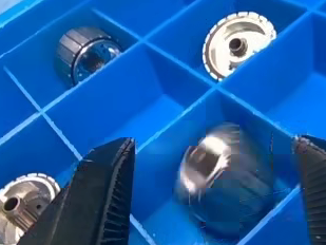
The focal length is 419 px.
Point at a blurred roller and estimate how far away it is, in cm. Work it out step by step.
Pixel: (222, 176)
Edges: (190, 213), (260, 151)
Apparent span = √((260 − 190)² + (213 − 151)²) = 94 px
Actual span ≈ 3.3 cm
Distance from the camera = focal length × actual span / apparent span = 419 × 3.3 / 94 = 14.7 cm
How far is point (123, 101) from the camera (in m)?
0.198
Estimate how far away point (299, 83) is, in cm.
19.6
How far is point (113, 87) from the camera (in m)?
0.191
